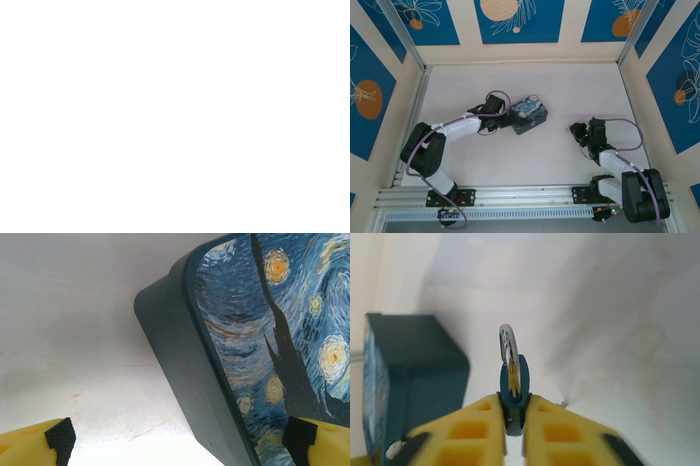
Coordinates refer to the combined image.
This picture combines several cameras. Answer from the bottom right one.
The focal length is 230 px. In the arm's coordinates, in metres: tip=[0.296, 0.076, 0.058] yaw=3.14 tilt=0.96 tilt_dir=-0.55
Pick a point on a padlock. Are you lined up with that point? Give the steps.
Padlock: at (514, 373)
Going straight down, the gripper lands at: (585, 387)
Error right in the image ≈ 0.008 m (measured parallel to the ground, though from here the point appears left of the landing spot)
Error up in the image ≈ 0.017 m
Image right, in the arm's axes = (cos(yaw), sin(yaw)) = (cos(3.14), sin(3.14)) = (-1.000, 0.002)
Image up, in the arm's axes = (-sin(yaw), cos(yaw)) = (-0.002, -1.000)
Move = error right × image right + error up × image up = 0.008 × (-1.000, 0.002) + 0.017 × (-0.002, -1.000) = (-0.008, -0.017) m
Goal = tip + move = (0.296, 0.076) + (-0.008, -0.017) = (0.288, 0.059) m
Distance to move = √((-0.008)² + (-0.017)²) = 0.019 m
Lined up (within 0.02 m)? 0.019 < 0.02, so yes
